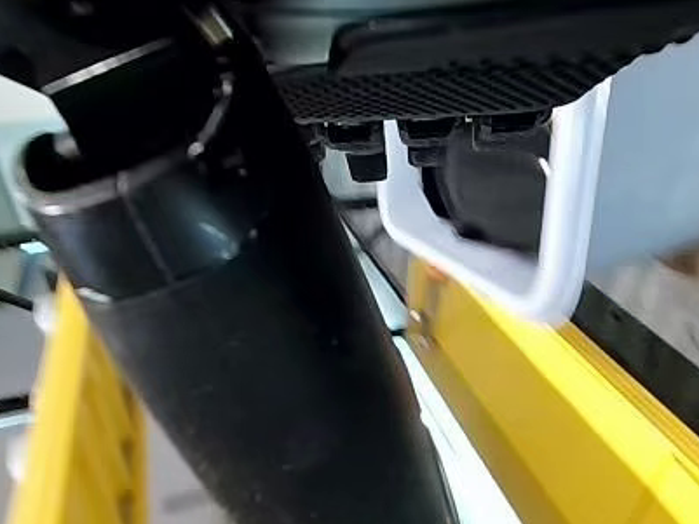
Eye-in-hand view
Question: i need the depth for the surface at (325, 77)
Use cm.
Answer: around 7.2cm

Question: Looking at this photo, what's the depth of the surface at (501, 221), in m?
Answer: around 0.608m

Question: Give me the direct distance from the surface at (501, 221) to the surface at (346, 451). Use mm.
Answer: around 566mm

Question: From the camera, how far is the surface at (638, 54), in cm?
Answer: around 6.5cm

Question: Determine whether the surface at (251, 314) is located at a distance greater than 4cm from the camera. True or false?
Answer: true

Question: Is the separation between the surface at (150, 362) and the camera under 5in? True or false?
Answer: true

